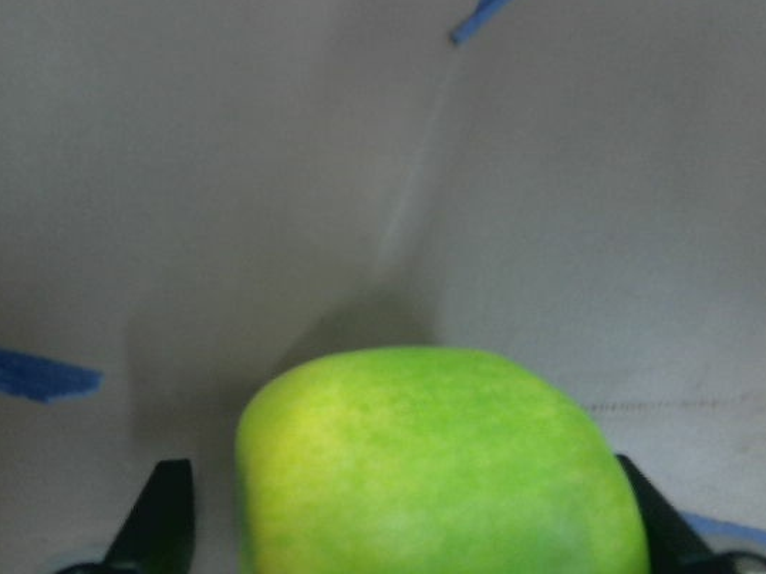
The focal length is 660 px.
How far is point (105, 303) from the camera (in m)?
0.14
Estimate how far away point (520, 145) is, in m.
0.16
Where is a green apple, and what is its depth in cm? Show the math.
Location: (394, 459)
Endpoints: (238, 460), (616, 460)
Apparent span = 616 - 238 = 378 px
True span ≈ 7.6 cm
Distance from the camera = focal length × true span / apparent span = 660 × 7.6 / 378 = 13.3 cm
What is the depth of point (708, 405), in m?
0.19
